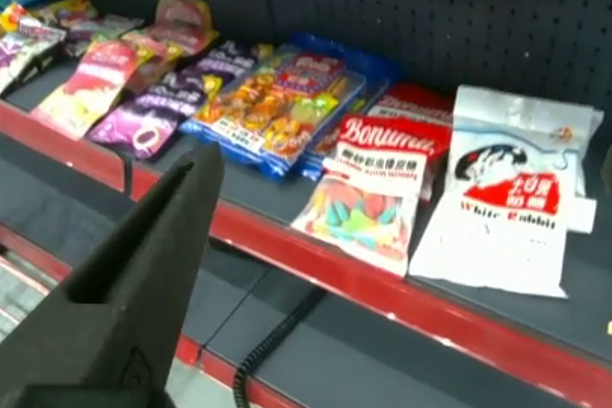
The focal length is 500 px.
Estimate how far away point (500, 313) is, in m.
0.441
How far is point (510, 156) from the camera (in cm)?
50.7
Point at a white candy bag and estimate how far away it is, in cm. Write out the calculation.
Position in the image: (511, 204)
Endpoints: (446, 181), (587, 206)
Span in the image = √((587 - 446)² + (206 - 181)²) = 143 px
Actual span ≈ 13.7 cm
Distance from the camera = focal length × actual span / span in the image = 500 × 13.7 / 143 = 47.9 cm
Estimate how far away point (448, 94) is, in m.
0.665
